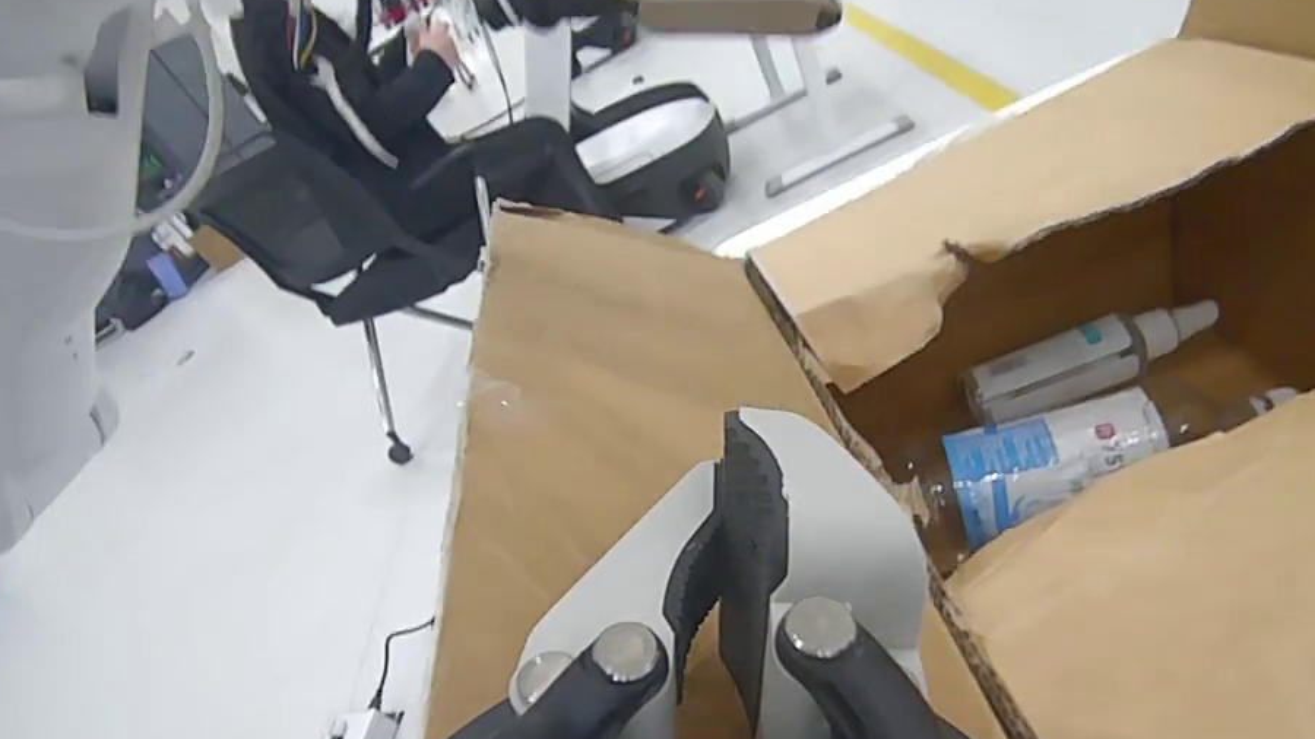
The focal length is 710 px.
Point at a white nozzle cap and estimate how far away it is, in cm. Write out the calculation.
Location: (1168, 329)
Edges: (1144, 338), (1217, 308)
Size in pixels = sqrt((1217 - 1144)**2 + (338 - 308)**2) = 79 px
Actual size ~ 4.2 cm
Depth = focal length * actual size / size in pixels = 710 * 4.2 / 79 = 37.7 cm
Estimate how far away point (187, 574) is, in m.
1.98
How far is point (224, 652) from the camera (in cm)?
167.6
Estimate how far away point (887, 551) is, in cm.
9.5
